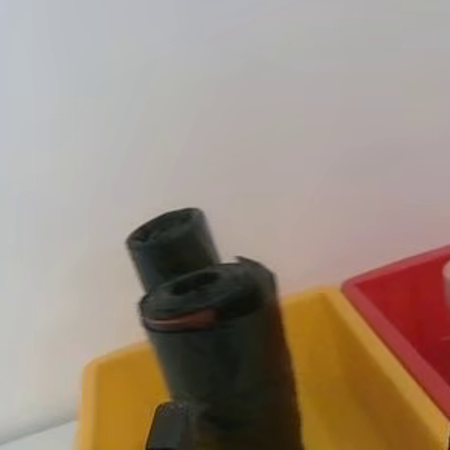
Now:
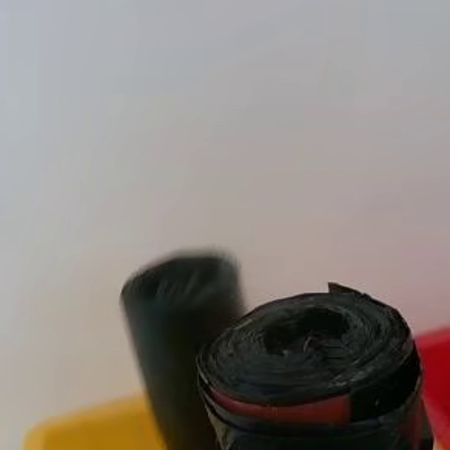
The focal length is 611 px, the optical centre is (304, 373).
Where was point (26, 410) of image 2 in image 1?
[84, 361]
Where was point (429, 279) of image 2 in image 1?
[393, 223]
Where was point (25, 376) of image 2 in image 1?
[79, 334]
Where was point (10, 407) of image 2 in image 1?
[71, 360]
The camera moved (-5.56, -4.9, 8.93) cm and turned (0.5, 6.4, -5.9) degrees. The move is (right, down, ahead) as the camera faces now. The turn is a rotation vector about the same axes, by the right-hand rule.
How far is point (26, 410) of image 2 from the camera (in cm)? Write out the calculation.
Match in image 1: (84, 361)
Lens distortion: small
Without the rotation = (84, 361) rotated by (-0.5, -6.4, 5.9) degrees = (6, 339)
Parallax in y = 339 − 410 = -71 px
Pixels from centre = 339 − 373 = -34 px
Depth = (focal length × move down − pixels from centre × move ahead) / parallax = (611 × (-4.9) − (-34) × 8.93) / (-71) = (-2993.9 − (-303.62)) / (-71) = -2690.28 / (-71) = 37.9 cm
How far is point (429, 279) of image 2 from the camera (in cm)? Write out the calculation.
Match in image 1: (393, 223)
Lens distortion: small
Without the rotation = (393, 223) rotated by (-0.5, -6.4, 5.9) degrees = (339, 237)
Parallax in x = 339 − 429 = -90 px
Pixels from centre = 339 − 304 = 35 px
Depth = (focal length × move right − pixels from centre × move ahead) / parallax = (611 × (-5.56) − 35 × 8.93) / (-90) = (-3397.16 − 312.55) / (-90) = -3709.71 / (-90) = 41.2 cm
